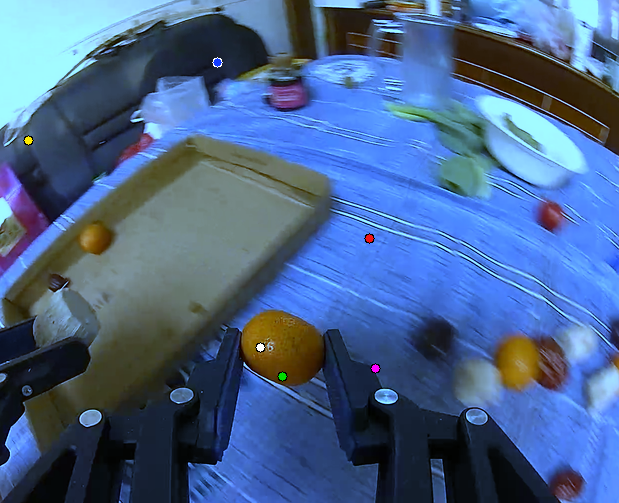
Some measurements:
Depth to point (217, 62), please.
104.5 centimeters
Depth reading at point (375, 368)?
18.3 centimeters
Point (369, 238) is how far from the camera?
25.4 centimeters
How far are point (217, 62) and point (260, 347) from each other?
128.9 centimeters
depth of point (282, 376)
10.3 centimeters
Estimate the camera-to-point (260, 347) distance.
10.3 centimeters
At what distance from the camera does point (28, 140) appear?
67.2 centimeters
